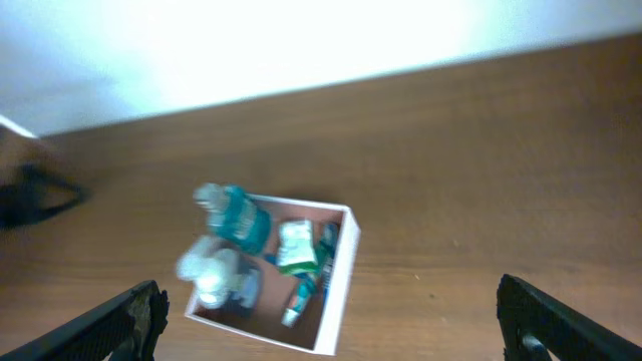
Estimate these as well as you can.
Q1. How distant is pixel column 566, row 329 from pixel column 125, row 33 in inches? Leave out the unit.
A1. 30.6

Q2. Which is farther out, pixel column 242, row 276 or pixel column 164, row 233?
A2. pixel column 164, row 233

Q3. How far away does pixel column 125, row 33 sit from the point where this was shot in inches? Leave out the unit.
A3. 24.9

